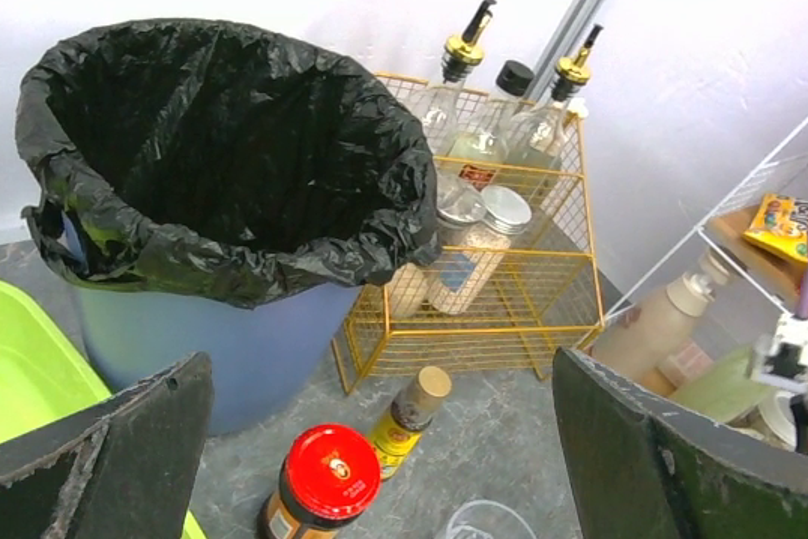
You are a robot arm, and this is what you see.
Taken left-right from the claw, the red-lidded jar @ 328,485 is located 3.8 cm to the left.
The gold-capped bottle @ 395,436 sits 35.5 cm from the gripper's fingertips.
The forward distance from the fingertips along the gripper's axis to the red-lidded jar @ 328,485 is 7.3 cm.
